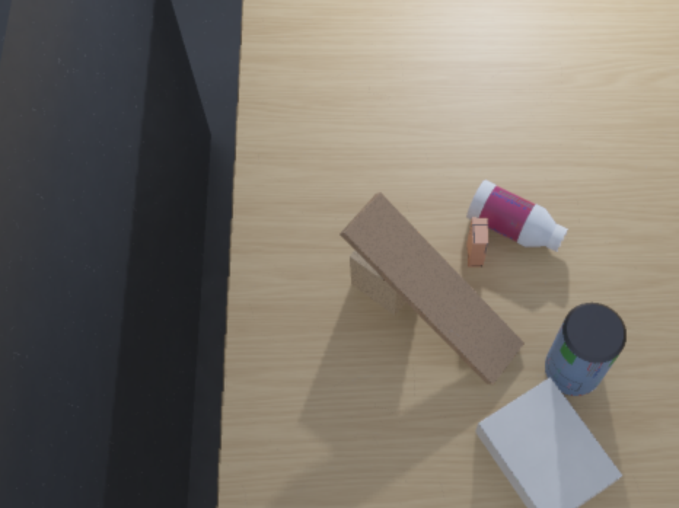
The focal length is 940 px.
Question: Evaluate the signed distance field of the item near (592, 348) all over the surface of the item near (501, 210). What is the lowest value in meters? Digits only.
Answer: 0.104

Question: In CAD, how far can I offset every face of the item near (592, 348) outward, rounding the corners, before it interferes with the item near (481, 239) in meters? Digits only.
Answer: 0.126

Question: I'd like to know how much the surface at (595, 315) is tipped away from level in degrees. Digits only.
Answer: 0

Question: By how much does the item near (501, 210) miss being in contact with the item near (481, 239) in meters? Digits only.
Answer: 0.011

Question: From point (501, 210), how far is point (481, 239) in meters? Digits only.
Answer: 0.056

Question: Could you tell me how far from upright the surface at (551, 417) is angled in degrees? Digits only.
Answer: 90

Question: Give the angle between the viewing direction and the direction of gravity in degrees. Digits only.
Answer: 26

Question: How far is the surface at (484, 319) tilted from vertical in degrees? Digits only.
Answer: 60

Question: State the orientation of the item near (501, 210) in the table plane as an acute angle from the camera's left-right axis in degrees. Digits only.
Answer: 30

